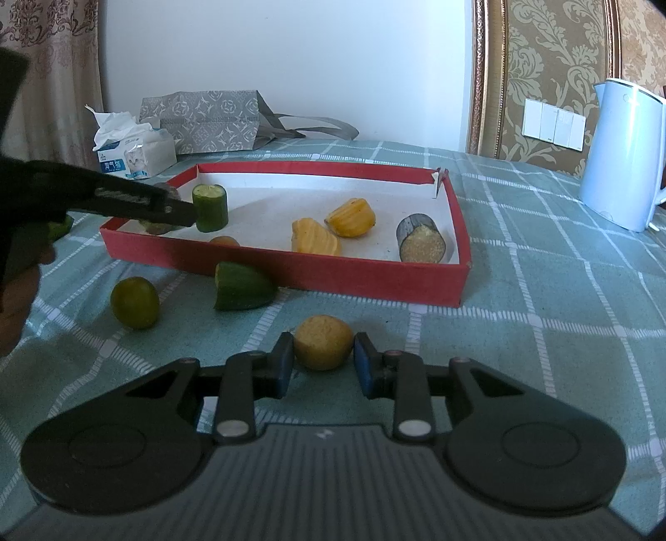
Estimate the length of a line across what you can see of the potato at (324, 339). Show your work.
Real span ≈ 2.6 cm
Edges: (324, 314), (324, 370)
Apparent span = 370 - 314 = 56 px
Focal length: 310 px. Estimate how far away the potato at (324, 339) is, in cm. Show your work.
Distance from the camera = focal length * real span / apparent span = 310 * 2.6 / 56 = 14.4 cm
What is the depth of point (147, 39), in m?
0.72
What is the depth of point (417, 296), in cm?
19.6
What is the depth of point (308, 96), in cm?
74.0
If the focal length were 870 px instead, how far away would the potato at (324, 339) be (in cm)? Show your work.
Distance from the camera = focal length * real span / apparent span = 870 * 2.6 / 56 = 40.4 cm
